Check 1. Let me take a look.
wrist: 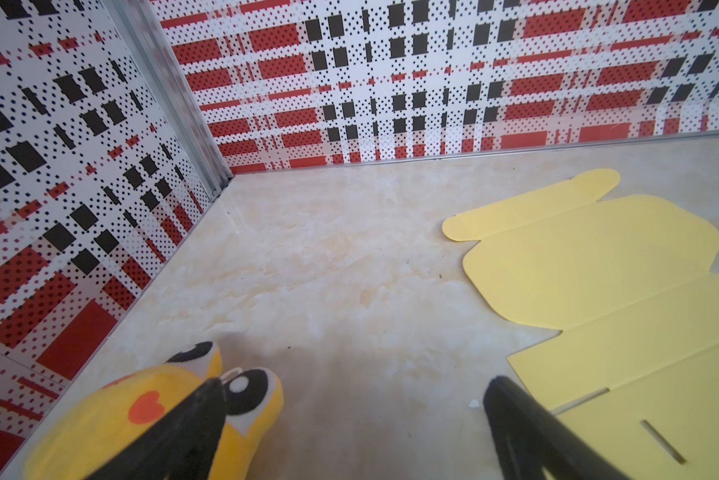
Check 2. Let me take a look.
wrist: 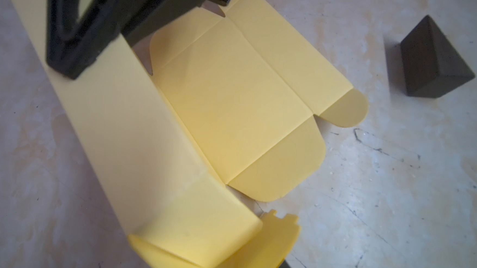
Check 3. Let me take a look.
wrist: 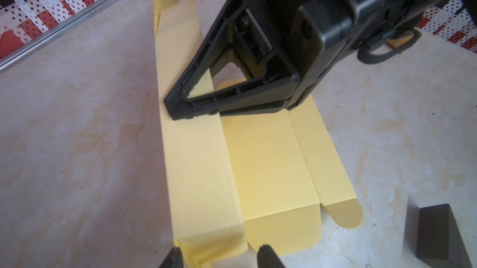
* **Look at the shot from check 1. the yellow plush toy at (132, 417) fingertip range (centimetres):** 11
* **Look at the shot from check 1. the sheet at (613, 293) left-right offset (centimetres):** right: 21
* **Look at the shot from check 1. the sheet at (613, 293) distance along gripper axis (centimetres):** 11
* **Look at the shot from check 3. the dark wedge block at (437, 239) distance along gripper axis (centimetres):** 7
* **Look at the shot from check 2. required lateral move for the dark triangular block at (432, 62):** right
